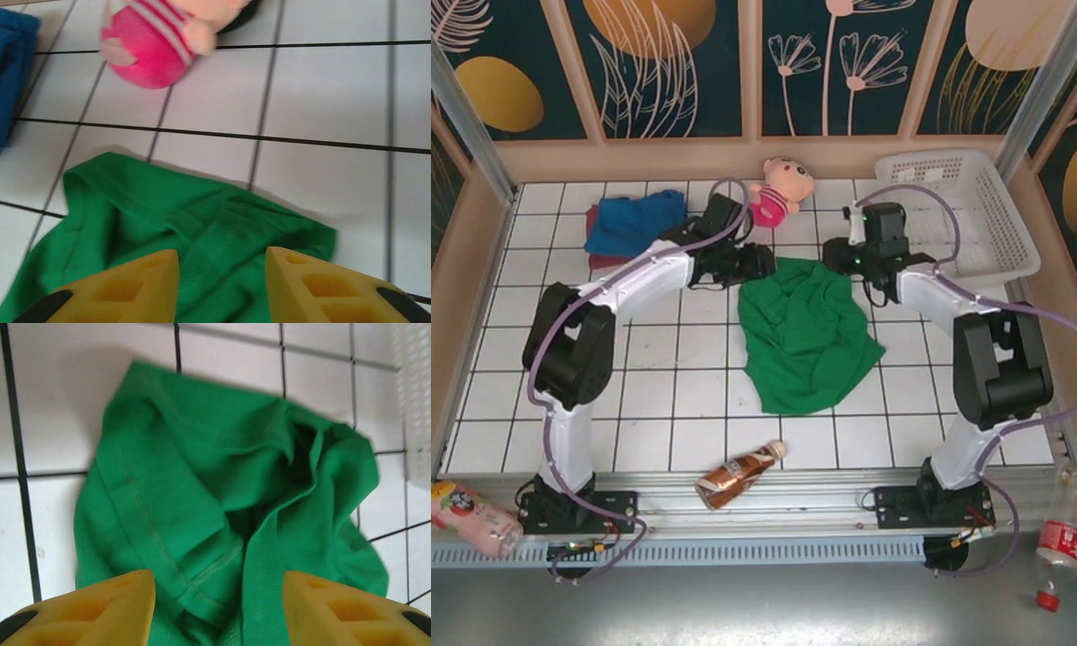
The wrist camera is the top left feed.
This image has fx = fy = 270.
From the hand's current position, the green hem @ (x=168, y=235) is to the left.
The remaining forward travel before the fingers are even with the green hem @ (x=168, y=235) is 9.5 centimetres.
